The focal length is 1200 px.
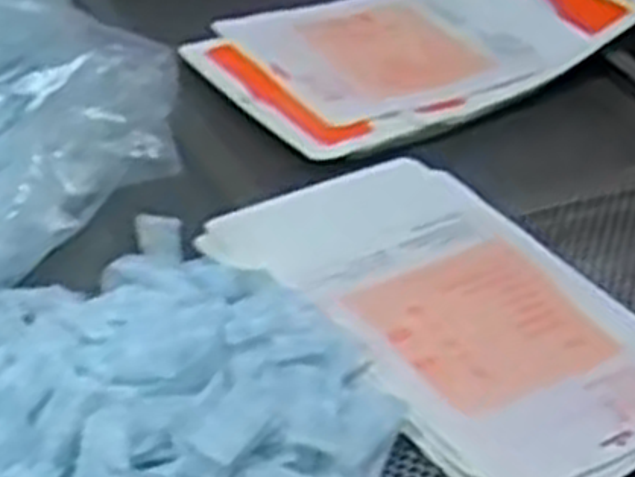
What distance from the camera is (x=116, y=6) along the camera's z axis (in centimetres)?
117.5

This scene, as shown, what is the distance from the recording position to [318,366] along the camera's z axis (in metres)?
0.717

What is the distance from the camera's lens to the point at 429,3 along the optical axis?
1241 millimetres

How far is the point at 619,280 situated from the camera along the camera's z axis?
3.608 ft

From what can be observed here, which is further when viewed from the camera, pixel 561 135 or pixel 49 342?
pixel 561 135

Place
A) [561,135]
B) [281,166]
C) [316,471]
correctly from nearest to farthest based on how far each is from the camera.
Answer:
[316,471], [281,166], [561,135]

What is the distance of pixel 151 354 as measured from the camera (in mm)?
665

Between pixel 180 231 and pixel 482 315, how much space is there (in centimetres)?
22.1

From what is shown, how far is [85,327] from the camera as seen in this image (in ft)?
2.328

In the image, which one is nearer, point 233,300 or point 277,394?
point 277,394

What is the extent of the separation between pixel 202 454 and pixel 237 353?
0.087 metres

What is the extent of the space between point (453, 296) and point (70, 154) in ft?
0.850

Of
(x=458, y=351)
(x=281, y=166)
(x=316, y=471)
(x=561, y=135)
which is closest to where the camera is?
(x=316, y=471)

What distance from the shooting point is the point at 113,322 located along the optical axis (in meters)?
0.723

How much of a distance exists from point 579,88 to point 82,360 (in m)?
0.660

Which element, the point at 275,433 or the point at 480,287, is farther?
the point at 480,287

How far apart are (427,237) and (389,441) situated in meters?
0.226

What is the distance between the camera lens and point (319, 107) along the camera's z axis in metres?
1.016

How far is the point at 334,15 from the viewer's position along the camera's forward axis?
1169 millimetres

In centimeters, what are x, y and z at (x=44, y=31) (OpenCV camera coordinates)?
(-19.4, -14.7, 86.6)

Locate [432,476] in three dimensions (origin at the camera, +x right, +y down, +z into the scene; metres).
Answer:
(0.066, 0.137, 0.688)

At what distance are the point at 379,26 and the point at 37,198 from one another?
502mm

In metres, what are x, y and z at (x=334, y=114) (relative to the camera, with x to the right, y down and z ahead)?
(0.015, -0.103, 1.008)
